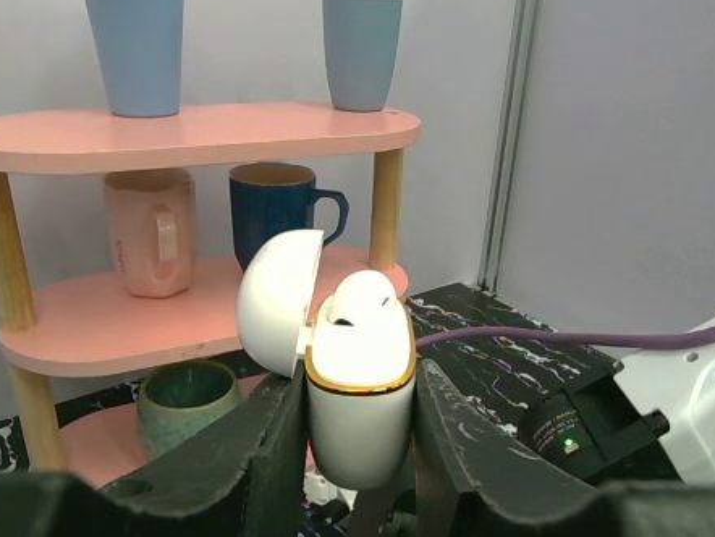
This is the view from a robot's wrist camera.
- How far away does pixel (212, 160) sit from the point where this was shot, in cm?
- About 48.1 centimeters.
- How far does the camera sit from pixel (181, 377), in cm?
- About 63.5 centimeters.
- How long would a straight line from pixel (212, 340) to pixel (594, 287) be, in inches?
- About 26.8 inches.
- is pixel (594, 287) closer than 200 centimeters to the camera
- Yes.
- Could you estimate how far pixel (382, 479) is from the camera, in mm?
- About 128 millimeters.
